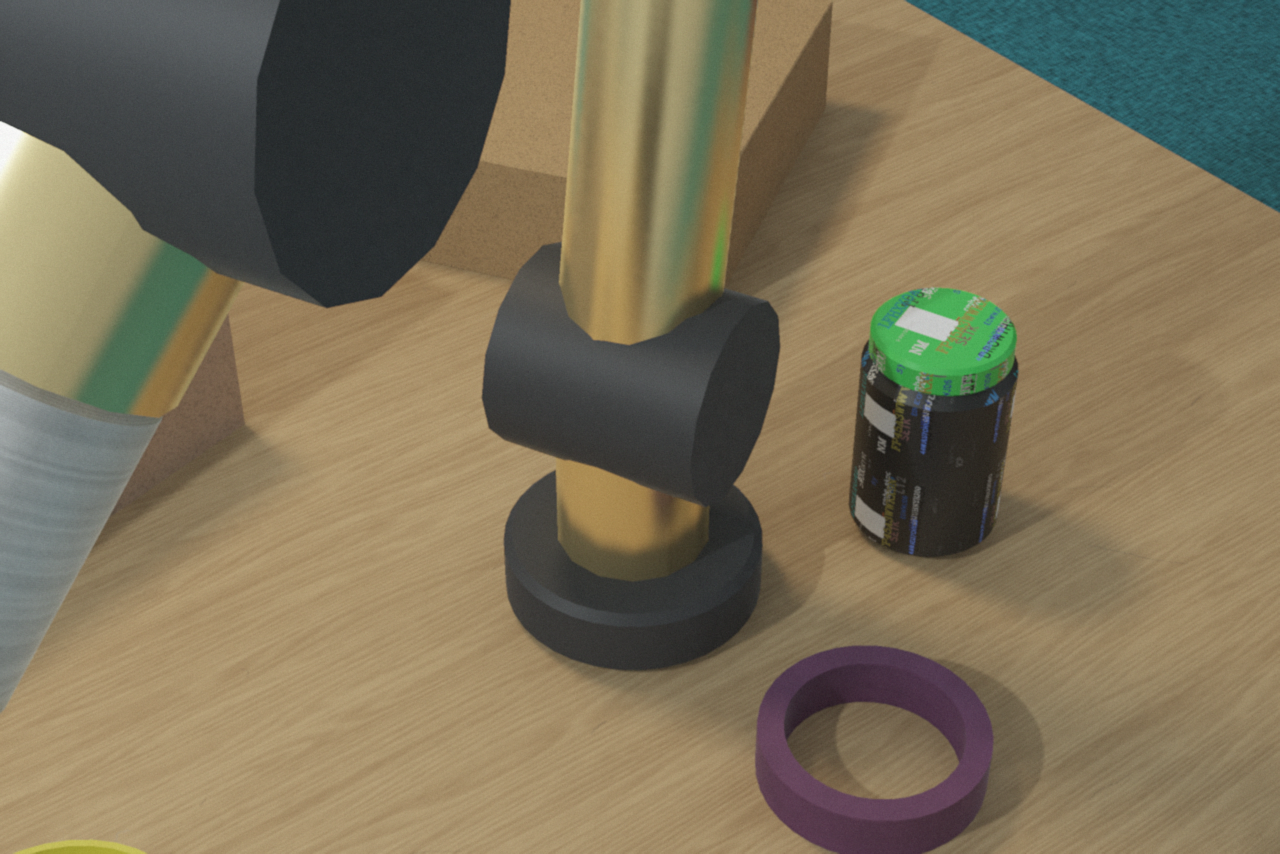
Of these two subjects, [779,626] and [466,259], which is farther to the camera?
[466,259]

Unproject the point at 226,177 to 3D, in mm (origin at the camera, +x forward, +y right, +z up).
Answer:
(361, -72, 43)

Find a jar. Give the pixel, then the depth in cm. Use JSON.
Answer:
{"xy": [933, 421], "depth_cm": 92.8}

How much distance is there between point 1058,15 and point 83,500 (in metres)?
2.586

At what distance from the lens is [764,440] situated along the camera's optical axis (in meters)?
1.054

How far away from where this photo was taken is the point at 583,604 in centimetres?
91.2

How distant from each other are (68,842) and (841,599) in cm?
36.0

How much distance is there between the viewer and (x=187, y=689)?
3.018 ft

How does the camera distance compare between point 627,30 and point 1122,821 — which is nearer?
point 627,30

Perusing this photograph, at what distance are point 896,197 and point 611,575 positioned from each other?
399 mm

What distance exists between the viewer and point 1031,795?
874 mm

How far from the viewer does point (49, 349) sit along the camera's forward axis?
38.7 centimetres

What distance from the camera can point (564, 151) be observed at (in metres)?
1.124

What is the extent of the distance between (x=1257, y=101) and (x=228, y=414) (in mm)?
1939

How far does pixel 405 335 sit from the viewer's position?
112.2 cm

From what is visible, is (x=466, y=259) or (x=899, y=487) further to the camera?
(x=466, y=259)

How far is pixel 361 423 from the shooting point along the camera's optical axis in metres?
1.064

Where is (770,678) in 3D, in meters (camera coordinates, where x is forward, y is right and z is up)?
(0.926, 0.058, -0.112)
